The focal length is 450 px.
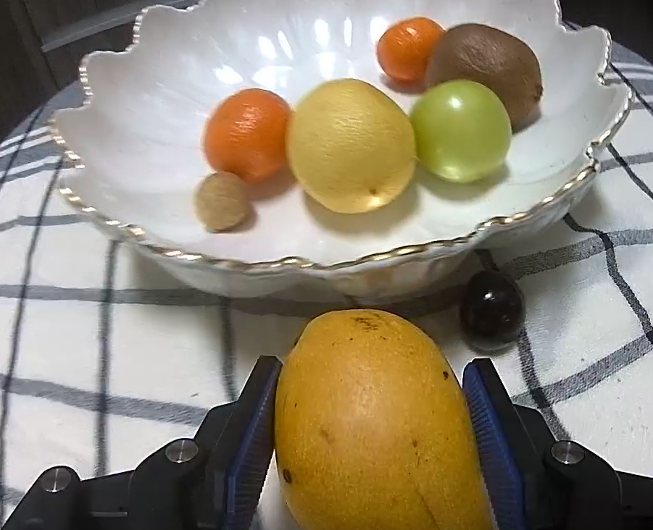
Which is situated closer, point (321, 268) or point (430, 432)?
point (430, 432)

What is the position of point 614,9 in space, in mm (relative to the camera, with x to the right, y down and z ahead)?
(446, -409, 510)

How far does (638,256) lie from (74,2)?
873 mm

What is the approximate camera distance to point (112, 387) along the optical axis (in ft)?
0.55

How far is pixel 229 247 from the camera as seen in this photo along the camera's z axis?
0.19 meters

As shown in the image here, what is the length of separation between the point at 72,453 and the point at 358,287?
0.14 meters

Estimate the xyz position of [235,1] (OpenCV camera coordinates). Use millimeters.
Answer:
(-69, -185, 272)

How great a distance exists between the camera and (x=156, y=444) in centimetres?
15.1

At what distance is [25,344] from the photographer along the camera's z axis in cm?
18.2

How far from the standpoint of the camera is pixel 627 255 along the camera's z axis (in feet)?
0.58

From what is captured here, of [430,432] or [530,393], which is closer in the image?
[430,432]

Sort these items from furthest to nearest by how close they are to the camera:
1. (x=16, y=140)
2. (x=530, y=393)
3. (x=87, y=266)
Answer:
(x=16, y=140)
(x=87, y=266)
(x=530, y=393)

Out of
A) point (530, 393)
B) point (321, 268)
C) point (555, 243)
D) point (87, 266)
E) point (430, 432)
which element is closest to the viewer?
point (430, 432)

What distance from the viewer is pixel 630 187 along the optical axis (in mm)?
202

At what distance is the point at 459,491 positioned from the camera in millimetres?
82

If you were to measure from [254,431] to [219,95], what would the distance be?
0.791 ft

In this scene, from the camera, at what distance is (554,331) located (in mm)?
160

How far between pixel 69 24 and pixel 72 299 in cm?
71.8

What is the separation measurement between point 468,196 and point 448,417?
0.13 meters

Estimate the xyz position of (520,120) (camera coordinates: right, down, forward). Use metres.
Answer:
(0.100, -0.076, 0.207)

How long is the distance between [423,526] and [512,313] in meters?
0.09

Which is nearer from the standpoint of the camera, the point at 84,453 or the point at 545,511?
the point at 545,511

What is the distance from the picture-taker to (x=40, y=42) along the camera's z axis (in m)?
0.64
